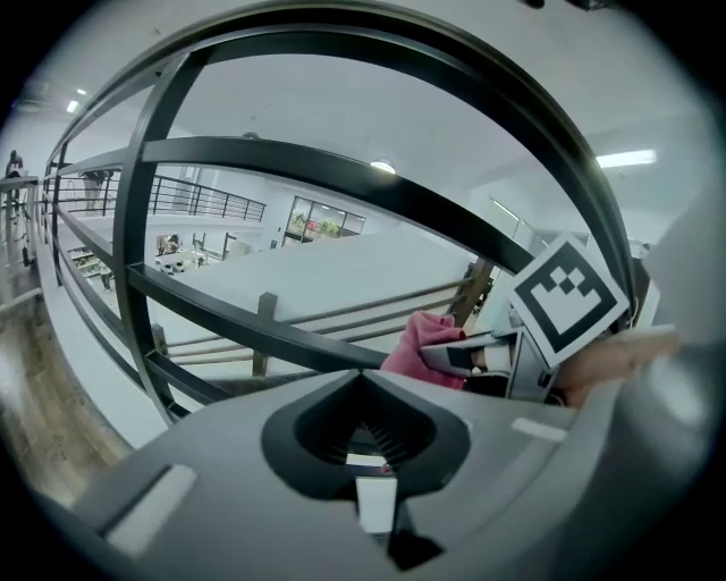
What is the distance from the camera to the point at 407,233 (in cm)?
146.7

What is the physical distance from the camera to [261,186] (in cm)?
547.7

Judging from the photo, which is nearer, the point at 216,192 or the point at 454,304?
the point at 454,304

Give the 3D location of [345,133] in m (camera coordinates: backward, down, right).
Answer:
(-3.166, -3.604, -0.337)

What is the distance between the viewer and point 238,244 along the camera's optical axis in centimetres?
656.3

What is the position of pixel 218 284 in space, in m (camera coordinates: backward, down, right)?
(-1.537, -0.052, -1.512)

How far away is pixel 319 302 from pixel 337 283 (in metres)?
0.26

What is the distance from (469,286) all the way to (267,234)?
748.4 centimetres

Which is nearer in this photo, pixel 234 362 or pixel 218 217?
pixel 234 362

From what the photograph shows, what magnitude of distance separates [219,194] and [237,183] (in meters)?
0.91

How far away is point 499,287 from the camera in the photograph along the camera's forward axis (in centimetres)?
260.4

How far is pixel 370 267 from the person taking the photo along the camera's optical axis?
5.023 ft

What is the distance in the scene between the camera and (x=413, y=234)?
1.47m

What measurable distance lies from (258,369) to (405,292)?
1849 mm

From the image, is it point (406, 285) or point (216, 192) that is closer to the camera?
point (406, 285)

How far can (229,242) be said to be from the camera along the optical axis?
21.508 ft

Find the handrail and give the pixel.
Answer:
(340, 183)

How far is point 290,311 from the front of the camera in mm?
1617
